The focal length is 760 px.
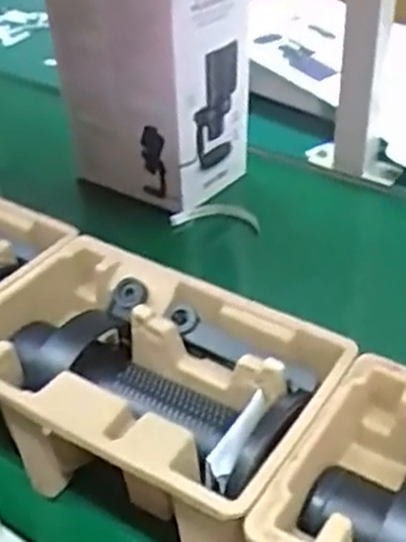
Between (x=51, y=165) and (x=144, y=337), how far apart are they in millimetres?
661

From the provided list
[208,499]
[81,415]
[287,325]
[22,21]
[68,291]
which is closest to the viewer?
[208,499]

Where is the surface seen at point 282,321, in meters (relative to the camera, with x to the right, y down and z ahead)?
(0.050, 0.032, 0.477)

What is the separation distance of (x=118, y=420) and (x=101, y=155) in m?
0.45

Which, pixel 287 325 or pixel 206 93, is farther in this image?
pixel 206 93

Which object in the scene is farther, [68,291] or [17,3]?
[17,3]

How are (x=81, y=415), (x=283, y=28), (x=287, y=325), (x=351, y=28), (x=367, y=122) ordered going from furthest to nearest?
(x=283, y=28) → (x=367, y=122) → (x=351, y=28) → (x=287, y=325) → (x=81, y=415)

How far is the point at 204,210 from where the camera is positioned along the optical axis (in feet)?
2.50

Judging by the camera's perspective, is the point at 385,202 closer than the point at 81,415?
No

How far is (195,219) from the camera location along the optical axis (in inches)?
30.16

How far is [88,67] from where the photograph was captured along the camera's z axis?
763 millimetres

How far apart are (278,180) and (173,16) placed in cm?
26.8

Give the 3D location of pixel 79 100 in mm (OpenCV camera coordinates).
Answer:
(-127, -177, 789)

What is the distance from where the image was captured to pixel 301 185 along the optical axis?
0.83 m

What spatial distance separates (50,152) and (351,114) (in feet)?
1.66

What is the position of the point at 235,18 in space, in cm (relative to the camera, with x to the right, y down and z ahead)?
(3.0, -23.7, 70.8)

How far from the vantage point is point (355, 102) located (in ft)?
2.45

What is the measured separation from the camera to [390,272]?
733 mm

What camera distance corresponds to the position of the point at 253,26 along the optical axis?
96.2 cm

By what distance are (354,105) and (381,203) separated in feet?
0.34

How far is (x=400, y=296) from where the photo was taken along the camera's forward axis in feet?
2.40

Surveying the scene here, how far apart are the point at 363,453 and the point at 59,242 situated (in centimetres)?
25.9

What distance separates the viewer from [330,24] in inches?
38.14
